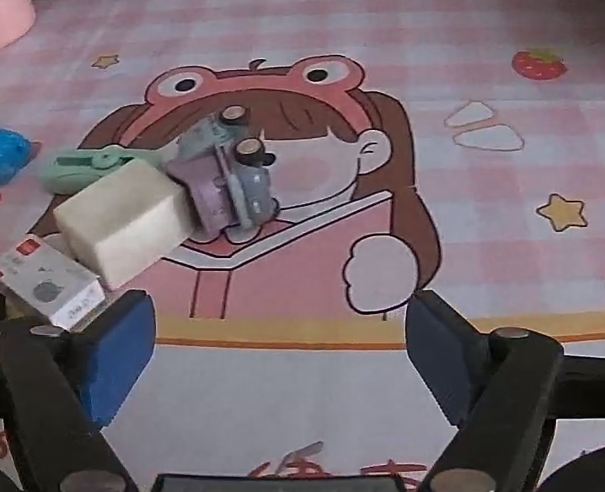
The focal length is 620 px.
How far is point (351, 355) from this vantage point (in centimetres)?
24.9

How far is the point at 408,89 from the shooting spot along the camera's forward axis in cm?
37.2

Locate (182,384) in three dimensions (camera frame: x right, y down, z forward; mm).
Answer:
(-47, 56, 245)

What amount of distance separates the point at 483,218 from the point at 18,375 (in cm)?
24.8

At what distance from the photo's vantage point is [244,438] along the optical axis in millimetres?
227

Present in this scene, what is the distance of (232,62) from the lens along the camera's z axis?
16.26 inches

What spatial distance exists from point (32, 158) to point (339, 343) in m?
0.226

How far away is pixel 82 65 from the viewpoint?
1.417 ft

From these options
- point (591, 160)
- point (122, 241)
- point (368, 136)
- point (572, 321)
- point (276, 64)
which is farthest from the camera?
point (276, 64)

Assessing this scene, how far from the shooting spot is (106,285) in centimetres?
27.7

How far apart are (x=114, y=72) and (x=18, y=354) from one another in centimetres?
37.0

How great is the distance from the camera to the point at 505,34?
1.348ft

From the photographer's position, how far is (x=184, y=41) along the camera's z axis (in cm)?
44.0

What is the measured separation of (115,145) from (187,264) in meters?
0.113

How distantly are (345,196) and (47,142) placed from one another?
0.192m

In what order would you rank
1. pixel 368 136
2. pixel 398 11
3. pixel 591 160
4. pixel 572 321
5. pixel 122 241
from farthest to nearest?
pixel 398 11 > pixel 368 136 > pixel 591 160 > pixel 122 241 > pixel 572 321

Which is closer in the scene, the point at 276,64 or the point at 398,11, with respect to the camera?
the point at 276,64

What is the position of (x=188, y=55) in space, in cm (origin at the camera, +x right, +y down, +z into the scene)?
(-8.1, -13.4, 42.6)

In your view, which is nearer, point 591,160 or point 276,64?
point 591,160

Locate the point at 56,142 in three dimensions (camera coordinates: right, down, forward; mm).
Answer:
(-152, -61, 366)

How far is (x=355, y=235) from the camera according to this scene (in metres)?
0.294

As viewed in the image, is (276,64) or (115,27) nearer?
(276,64)

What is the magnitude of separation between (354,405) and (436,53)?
259 millimetres
